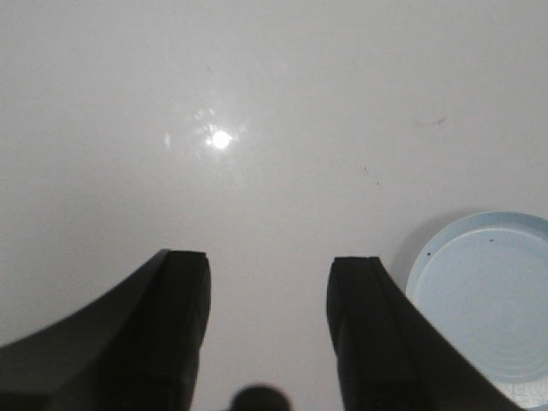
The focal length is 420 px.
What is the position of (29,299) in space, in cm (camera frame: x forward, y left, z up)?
(43.3, 25.1, -11.5)

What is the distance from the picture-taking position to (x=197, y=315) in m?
0.096

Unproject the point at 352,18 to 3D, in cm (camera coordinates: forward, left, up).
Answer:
(46.9, -8.6, 18.6)

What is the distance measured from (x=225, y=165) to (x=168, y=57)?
15.1 cm

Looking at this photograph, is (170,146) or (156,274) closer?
(156,274)

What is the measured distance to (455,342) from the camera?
0.370 metres

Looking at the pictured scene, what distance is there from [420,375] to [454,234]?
35.3cm

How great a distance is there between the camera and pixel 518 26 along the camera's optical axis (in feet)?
1.451

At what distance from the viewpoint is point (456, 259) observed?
389 mm

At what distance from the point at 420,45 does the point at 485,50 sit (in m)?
0.065

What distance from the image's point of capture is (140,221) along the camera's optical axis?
440 mm

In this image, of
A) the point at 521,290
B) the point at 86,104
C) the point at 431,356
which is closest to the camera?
the point at 431,356

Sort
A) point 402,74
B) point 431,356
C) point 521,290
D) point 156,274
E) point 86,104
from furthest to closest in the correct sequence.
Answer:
point 86,104
point 402,74
point 521,290
point 156,274
point 431,356

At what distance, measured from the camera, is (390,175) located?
42.0cm

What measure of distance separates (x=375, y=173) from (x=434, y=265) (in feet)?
0.339

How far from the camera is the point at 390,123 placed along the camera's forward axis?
1.423 ft

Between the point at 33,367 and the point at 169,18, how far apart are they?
49.7cm

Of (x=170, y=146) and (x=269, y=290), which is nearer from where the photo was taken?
(x=269, y=290)

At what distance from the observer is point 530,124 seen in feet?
1.364

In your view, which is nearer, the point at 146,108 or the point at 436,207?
the point at 436,207

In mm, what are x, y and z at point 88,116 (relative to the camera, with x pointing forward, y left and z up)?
(480, 211, 80)

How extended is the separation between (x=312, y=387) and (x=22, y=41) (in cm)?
51.3

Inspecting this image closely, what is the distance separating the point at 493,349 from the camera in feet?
1.193
